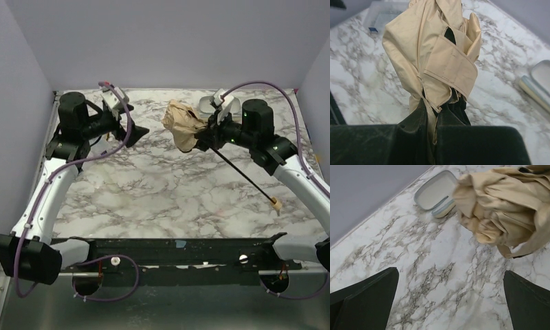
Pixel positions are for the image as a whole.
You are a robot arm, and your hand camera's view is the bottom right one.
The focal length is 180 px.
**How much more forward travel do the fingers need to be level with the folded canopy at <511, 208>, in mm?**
Around 73 mm

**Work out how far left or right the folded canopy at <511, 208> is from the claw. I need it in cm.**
Right 6.3 cm

